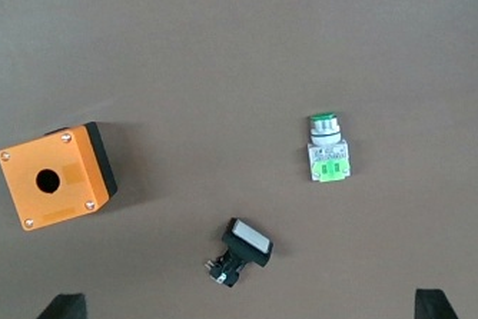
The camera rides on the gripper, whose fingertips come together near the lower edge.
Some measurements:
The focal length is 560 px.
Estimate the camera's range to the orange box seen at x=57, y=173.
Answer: 49.2 centimeters.
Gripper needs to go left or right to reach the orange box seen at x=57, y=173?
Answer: Left.
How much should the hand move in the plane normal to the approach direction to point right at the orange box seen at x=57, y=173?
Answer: 19.6 centimeters left / 3.7 centimeters down.
